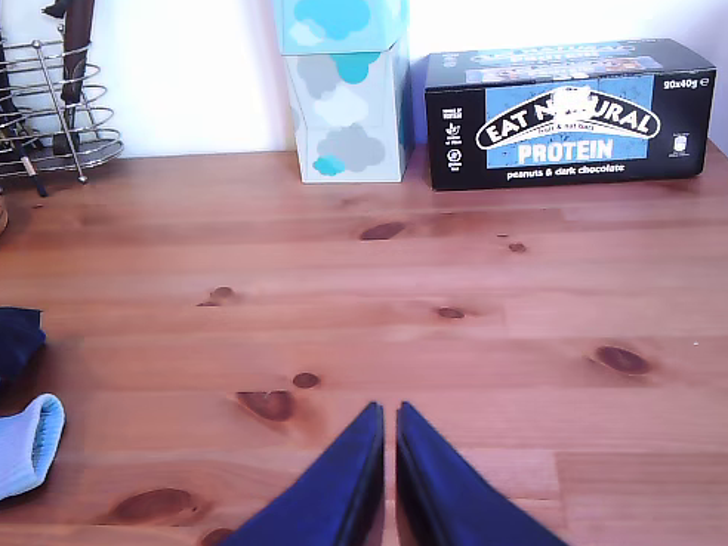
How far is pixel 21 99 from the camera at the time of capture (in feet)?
2.332

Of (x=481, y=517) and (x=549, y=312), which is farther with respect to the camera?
(x=549, y=312)

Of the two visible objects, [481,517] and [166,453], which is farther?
[166,453]

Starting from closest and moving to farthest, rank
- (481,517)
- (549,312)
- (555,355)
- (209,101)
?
(481,517)
(555,355)
(549,312)
(209,101)

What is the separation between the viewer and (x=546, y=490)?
29.4cm

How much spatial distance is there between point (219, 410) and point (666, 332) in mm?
259

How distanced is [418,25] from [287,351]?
41.3 cm

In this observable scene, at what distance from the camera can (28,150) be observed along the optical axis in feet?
2.333

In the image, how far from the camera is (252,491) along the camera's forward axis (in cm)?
31.1

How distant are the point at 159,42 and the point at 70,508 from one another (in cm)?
53.8

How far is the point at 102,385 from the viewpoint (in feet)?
1.301

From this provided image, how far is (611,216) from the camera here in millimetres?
527

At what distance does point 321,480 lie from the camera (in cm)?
9.7

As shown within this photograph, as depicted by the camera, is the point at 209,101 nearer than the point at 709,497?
No

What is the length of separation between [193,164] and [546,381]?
0.503m

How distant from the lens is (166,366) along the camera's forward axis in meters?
0.407

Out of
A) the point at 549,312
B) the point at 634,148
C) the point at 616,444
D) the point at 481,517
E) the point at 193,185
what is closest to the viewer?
the point at 481,517

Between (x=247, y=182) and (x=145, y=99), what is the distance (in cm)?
17.5

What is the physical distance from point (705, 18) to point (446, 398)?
0.514 meters

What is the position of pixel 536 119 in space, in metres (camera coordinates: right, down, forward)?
(0.146, -0.130, 0.566)

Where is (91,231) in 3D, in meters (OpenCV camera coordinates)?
(-0.241, -0.037, 0.600)

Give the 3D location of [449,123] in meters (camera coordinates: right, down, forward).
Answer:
(0.073, -0.129, 0.577)

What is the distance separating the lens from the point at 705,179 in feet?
1.875
